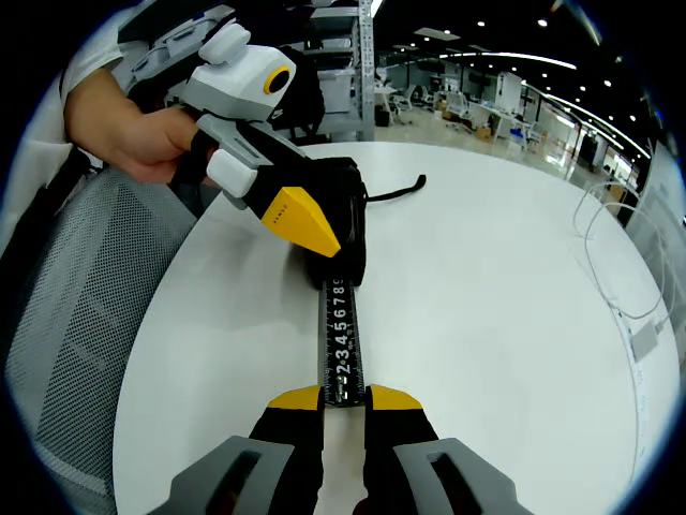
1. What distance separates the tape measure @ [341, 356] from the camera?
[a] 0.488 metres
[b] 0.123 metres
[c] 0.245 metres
b
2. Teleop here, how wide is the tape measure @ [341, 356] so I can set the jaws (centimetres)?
2.1 centimetres
